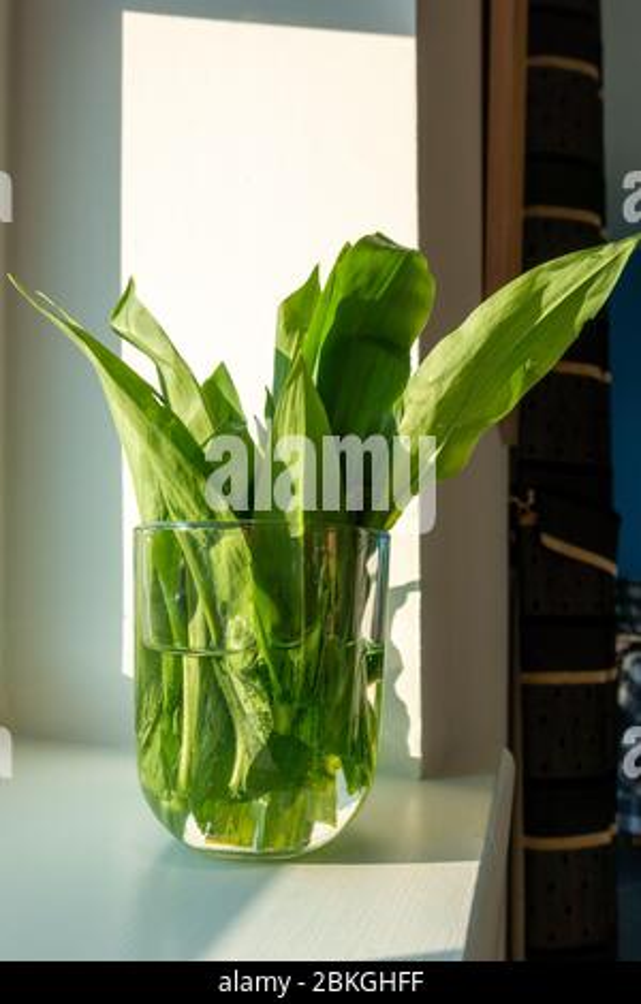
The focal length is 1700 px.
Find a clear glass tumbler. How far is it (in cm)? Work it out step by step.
Pixel: (259, 678)
Edge pixels: (251, 853), (268, 524)
Size in pixels = √((268 - 251)² + (853 - 524)²) = 329 px
True size ≈ 11.0 cm
Distance from the camera = focal length · true size / size in pixels = 1700 · 11.0 / 329 = 56.8 cm
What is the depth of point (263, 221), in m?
0.796
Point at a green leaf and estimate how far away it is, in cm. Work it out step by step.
Pixel: (142, 428)
Edge pixels: (13, 278), (201, 518)
Size in pixels = √((201 - 13)² + (518 - 278)²) = 305 px
True size ≈ 10.3 cm
Distance from the camera = focal length · true size / size in pixels = 1700 · 10.3 / 305 = 57.4 cm
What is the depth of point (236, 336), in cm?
79.2
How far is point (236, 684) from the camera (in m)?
0.562
